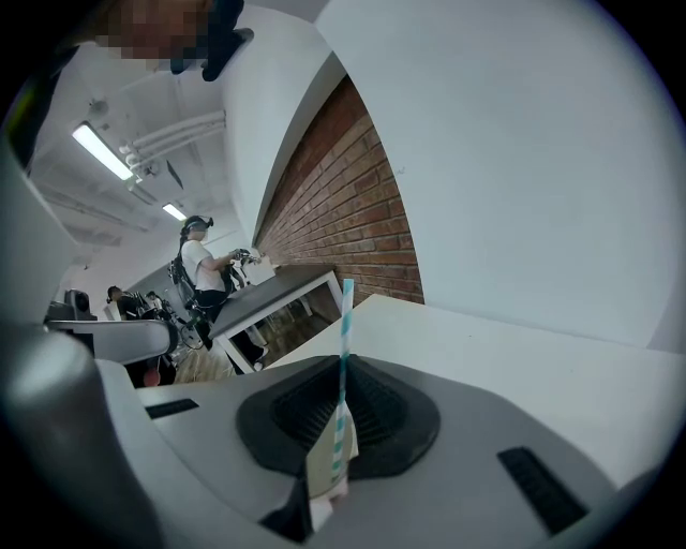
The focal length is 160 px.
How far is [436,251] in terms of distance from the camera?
9.77 inches

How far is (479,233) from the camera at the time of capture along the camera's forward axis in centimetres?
18.0

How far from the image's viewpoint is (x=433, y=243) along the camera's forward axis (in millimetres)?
247

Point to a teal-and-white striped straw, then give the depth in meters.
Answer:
(343,366), 0.100 meters

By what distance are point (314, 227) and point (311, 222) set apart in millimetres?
43

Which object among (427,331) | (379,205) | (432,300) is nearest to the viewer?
(427,331)

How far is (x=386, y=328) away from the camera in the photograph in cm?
32.2

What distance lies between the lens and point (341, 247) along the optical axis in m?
0.841

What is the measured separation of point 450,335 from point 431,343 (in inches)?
1.49

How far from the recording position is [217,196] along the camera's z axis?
3510 millimetres

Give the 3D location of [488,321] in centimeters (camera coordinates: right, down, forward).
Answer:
(25.2, 8.2, 22.3)

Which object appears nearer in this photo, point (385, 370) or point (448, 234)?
point (385, 370)

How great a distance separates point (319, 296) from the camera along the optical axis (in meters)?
1.489

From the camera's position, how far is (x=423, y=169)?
199 mm

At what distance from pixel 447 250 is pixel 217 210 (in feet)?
18.840

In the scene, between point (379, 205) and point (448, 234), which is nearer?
point (448, 234)

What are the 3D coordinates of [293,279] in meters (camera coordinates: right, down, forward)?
(-0.338, 0.033, 1.041)

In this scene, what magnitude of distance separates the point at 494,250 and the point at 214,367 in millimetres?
3177
